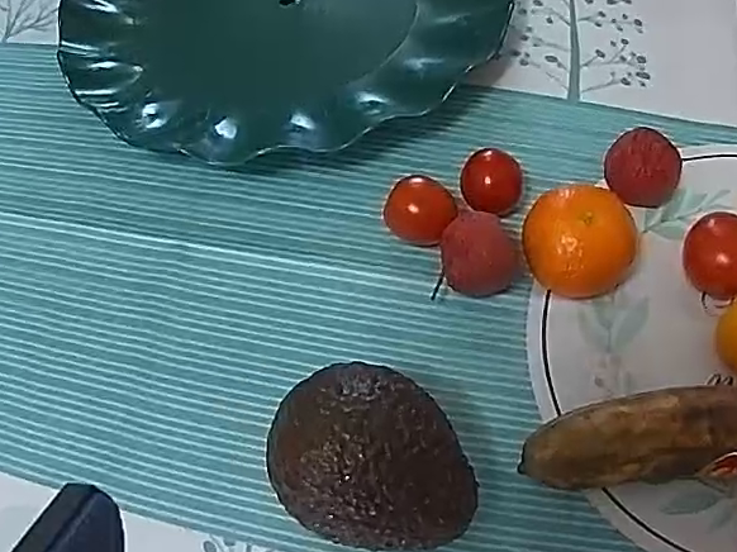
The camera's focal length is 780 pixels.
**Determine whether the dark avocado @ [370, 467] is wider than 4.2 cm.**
Yes

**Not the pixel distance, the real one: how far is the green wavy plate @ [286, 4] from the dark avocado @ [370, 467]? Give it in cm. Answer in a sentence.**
The 3D distance between the green wavy plate @ [286, 4] and the dark avocado @ [370, 467] comes to 26.3 cm.

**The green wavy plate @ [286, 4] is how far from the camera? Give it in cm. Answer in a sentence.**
The estimated depth of the green wavy plate @ [286, 4] from the camera is 39.2 cm.

